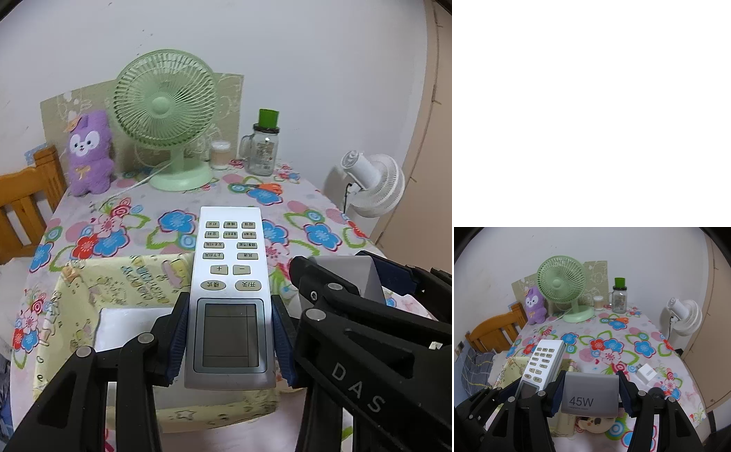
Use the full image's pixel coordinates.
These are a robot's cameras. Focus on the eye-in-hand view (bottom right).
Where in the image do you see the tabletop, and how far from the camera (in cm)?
(627,330), 41.9 cm

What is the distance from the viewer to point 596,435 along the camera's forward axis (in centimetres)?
17.0

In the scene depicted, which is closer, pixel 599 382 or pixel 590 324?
pixel 599 382

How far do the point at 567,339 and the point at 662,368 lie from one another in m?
0.361

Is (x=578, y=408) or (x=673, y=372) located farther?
(x=673, y=372)

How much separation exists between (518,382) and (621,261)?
26.90 inches

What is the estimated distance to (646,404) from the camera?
60 mm

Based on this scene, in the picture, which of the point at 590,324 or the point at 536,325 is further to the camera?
the point at 536,325

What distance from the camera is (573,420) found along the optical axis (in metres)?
0.184

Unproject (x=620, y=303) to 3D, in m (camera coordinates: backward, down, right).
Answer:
(-0.490, -0.209, 0.143)

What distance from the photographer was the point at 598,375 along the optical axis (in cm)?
10.5

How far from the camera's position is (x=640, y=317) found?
487 millimetres

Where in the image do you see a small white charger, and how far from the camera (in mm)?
[647, 373], 243 mm

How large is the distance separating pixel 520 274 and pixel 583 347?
0.592m

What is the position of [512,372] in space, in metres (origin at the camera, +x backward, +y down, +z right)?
(-0.230, 0.076, -0.222)

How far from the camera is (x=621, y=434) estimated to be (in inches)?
6.50

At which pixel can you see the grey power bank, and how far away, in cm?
[591, 393], 9.5 cm

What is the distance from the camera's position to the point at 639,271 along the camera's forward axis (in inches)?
19.09

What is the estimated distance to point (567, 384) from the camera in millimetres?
102

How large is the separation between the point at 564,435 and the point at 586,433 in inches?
2.65
